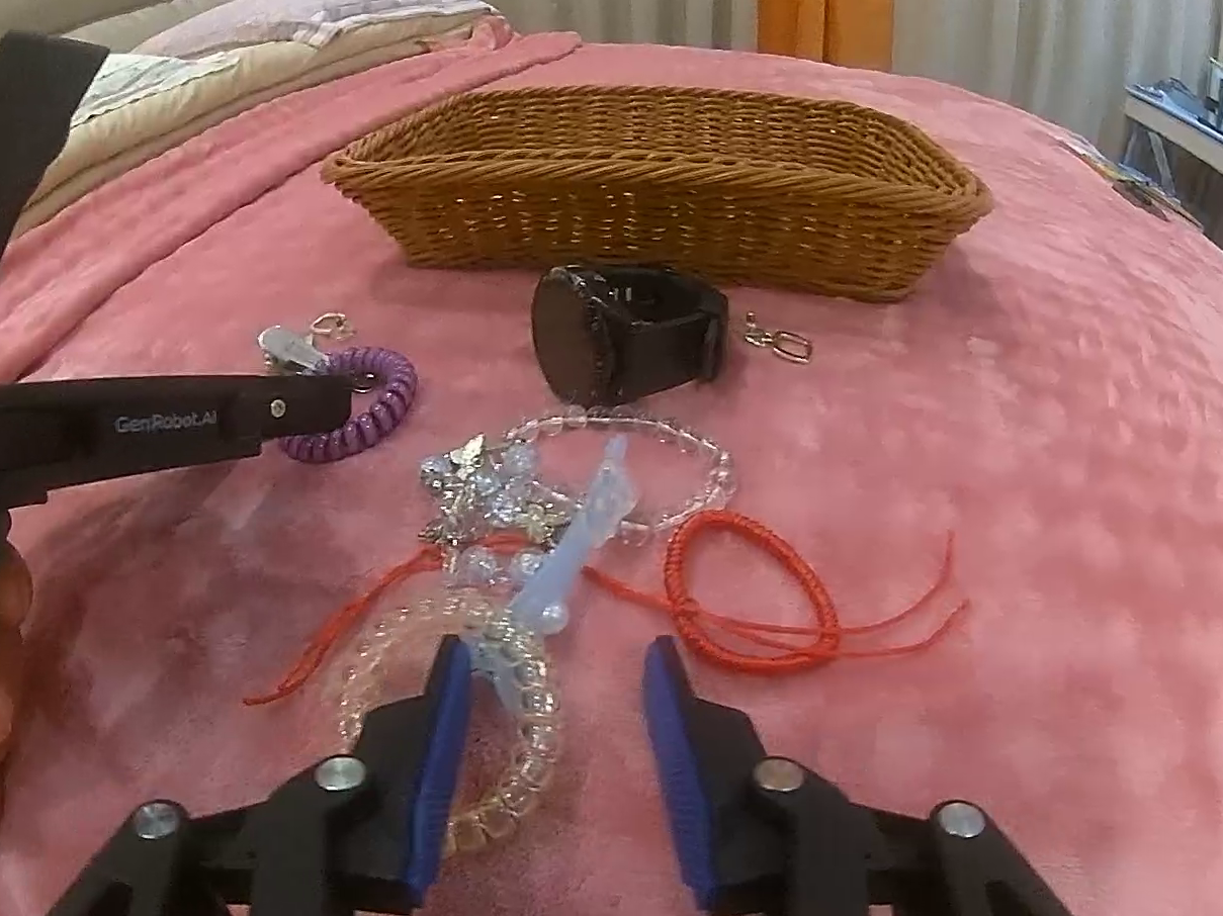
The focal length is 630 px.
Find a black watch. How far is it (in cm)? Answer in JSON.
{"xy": [623, 347], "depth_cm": 17.3}
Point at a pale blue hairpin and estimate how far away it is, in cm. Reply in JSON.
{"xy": [574, 547], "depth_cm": 13.9}
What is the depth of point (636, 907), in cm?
9.5
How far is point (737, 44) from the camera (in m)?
1.448
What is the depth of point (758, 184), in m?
0.189
